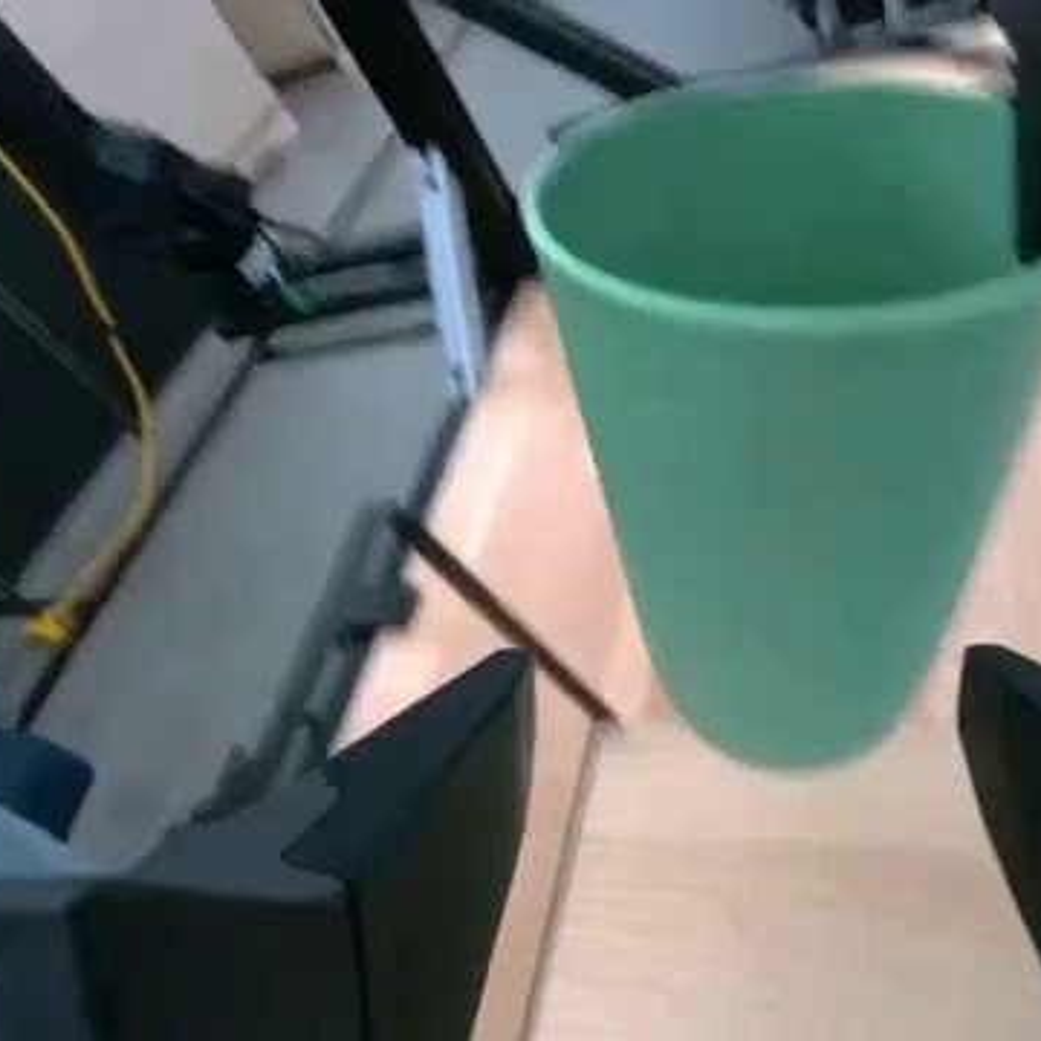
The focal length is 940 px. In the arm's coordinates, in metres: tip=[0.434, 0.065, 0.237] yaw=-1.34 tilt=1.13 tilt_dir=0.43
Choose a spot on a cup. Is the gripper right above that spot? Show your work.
Cup: pixel (793, 406)
Where the gripper would land: below the image
Error right in the image ~ 0.011 m
Error up in the image ~ 0.031 m
Image right, in the arm's axes = (cos(yaw), sin(yaw)) = (cos(-1.34), sin(-1.34)) = (0.229, -0.973)
Image up, in the arm's axes = (-sin(yaw), cos(yaw)) = (0.973, 0.229)
Move = error right * image right + error up * image up = 0.011 * (0.229, -0.973) + 0.031 * (0.973, 0.229) = (0.033, -0.004) m
Target = tip + move = (0.434, 0.065) + (0.033, -0.004) = (0.467, 0.061) m
Distance to move = sqrt(0.033**2 + (-0.004)**2) = 0.033 m
Lined up (within 0.02 m)? 0.033 >= 0.02, so no
